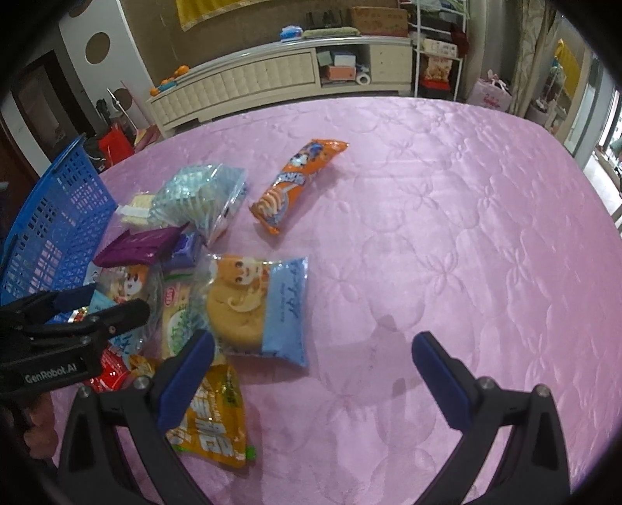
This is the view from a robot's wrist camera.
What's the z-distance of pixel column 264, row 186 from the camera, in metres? ~0.213m
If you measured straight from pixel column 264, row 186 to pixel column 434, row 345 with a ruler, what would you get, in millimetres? ~192mm
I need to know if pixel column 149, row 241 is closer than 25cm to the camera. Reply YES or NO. YES
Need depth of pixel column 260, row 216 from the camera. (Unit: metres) ~0.179m
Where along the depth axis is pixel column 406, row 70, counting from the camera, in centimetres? ~99.6cm
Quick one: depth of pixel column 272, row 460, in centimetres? ~10.3cm
